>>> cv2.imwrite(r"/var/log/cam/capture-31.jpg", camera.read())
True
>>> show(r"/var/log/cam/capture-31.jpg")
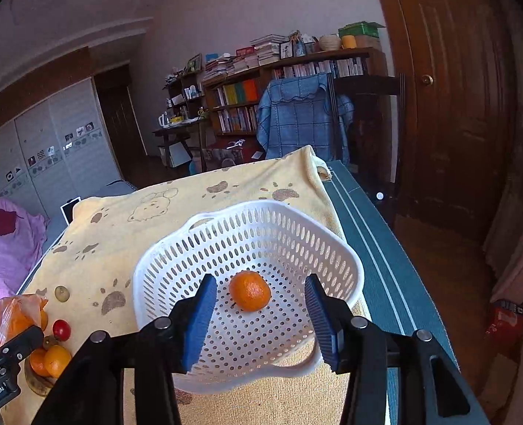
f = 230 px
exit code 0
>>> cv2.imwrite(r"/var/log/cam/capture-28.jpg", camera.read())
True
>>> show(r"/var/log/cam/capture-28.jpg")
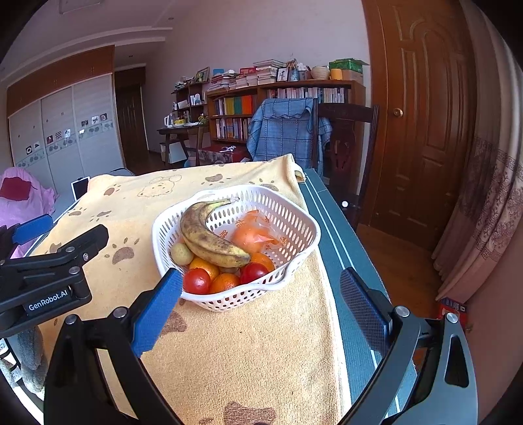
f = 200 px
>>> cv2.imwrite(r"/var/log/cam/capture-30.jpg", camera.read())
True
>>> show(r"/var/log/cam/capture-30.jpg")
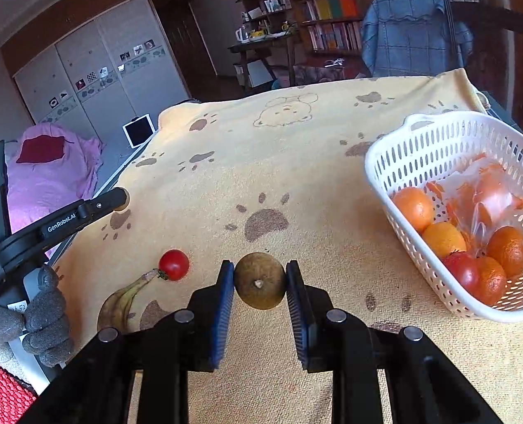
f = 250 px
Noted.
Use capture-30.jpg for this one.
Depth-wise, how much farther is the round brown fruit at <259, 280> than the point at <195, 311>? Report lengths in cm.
2

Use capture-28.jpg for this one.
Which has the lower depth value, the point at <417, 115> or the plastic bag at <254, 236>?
plastic bag at <254, 236>

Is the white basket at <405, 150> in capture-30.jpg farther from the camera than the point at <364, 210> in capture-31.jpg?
No

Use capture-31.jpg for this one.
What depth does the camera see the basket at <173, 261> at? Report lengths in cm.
22

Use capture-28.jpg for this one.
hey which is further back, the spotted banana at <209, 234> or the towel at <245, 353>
spotted banana

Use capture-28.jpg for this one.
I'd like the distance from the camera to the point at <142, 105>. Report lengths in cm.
426

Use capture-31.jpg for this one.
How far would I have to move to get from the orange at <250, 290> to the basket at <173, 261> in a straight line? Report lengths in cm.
8

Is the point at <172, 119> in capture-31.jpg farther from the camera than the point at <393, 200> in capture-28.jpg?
Yes

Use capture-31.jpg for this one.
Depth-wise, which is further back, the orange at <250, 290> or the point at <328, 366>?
orange at <250, 290>

